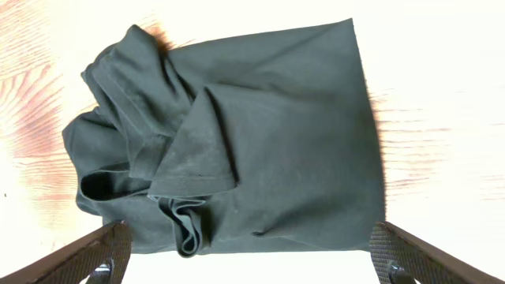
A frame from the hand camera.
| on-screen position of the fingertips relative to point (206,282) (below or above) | Above. |
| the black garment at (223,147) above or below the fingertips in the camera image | Above. |
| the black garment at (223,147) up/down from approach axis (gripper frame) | Down: 37 mm. |
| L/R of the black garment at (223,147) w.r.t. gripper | Left. |
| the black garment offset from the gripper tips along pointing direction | 151 mm. |
